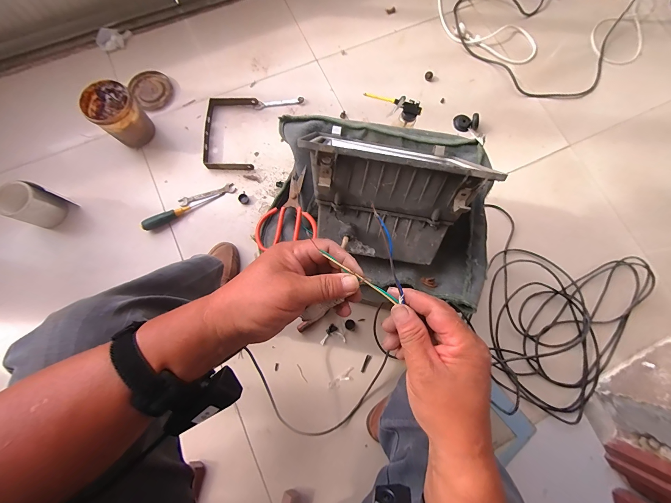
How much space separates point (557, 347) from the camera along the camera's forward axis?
0.75 metres

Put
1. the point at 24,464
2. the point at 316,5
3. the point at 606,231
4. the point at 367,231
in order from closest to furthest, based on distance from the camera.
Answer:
the point at 24,464 → the point at 367,231 → the point at 606,231 → the point at 316,5

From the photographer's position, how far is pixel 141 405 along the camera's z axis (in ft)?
0.77

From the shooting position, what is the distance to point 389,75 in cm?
91.6

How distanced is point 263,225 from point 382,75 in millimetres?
706

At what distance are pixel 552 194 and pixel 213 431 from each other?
3.734 ft

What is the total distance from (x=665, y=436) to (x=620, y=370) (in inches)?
7.95

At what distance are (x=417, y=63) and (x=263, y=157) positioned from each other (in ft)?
1.88

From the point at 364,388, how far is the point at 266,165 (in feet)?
2.17

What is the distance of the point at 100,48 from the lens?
0.86m

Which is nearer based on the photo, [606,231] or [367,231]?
[367,231]

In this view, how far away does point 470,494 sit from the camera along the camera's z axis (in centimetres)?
20.8

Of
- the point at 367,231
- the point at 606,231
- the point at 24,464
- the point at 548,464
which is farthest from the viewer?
the point at 606,231

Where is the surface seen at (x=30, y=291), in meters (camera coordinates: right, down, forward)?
(-0.836, 0.111, 0.793)

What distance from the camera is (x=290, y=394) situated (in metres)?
0.73

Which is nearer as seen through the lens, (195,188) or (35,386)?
(35,386)

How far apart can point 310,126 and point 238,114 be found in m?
0.47

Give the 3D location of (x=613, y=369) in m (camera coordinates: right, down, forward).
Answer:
(0.767, 0.326, 0.802)

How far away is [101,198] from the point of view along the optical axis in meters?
0.84

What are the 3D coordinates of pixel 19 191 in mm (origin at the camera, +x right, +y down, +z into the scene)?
(-789, -149, 723)

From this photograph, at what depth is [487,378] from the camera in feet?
0.73

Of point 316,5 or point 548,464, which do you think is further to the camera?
point 316,5

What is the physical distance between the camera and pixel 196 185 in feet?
2.69
